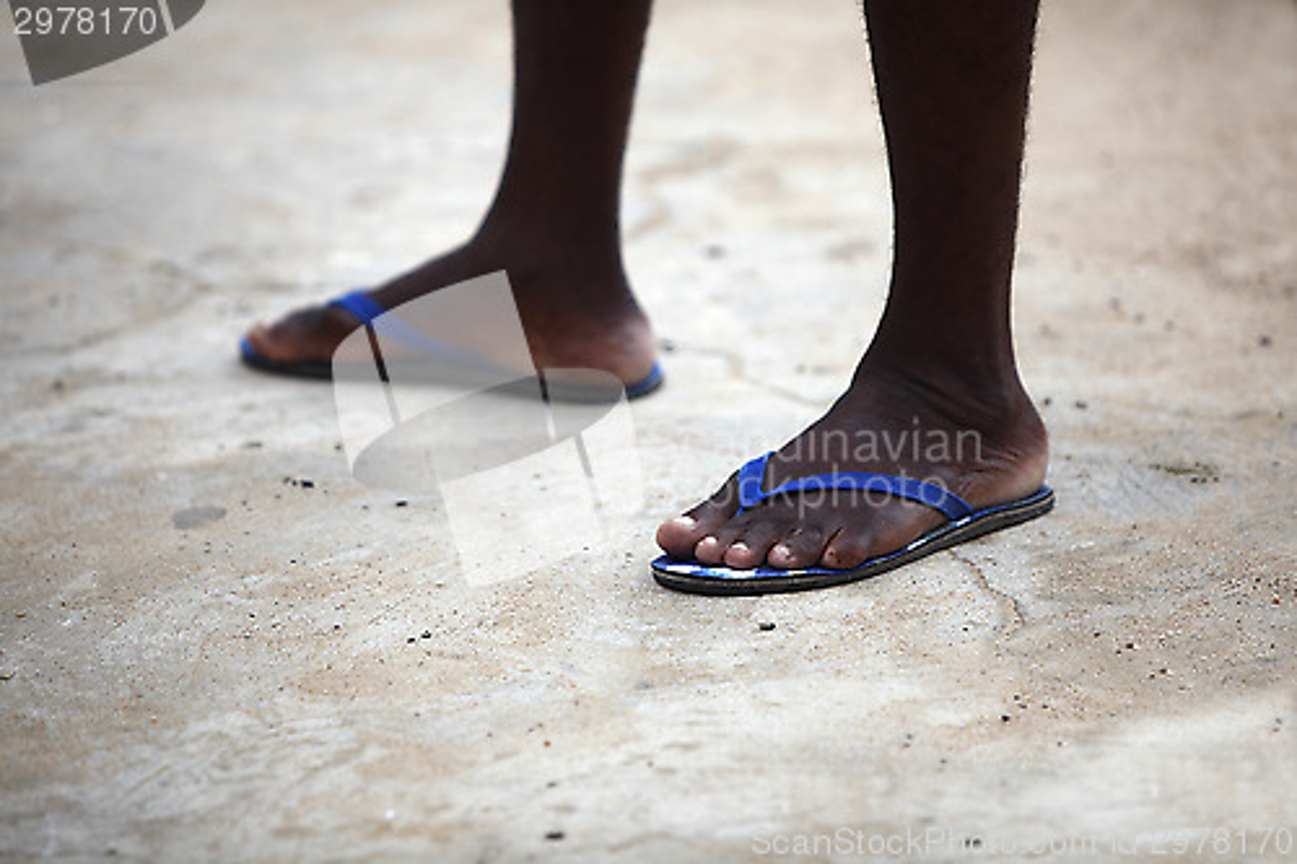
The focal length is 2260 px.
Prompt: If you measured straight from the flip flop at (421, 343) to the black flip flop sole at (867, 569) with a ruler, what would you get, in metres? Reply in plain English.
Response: Around 0.44 meters, point to point.

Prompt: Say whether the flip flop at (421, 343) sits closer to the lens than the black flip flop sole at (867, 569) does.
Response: No

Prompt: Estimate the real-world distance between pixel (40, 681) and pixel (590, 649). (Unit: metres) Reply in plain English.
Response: About 0.29 meters, straight-line.

